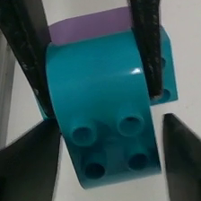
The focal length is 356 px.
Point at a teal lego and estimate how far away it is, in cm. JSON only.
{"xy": [105, 102], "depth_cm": 12.1}
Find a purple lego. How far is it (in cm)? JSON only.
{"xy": [87, 24], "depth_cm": 15.6}
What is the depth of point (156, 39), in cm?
12.1
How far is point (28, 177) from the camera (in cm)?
9.8
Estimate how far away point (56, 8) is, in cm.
51.5
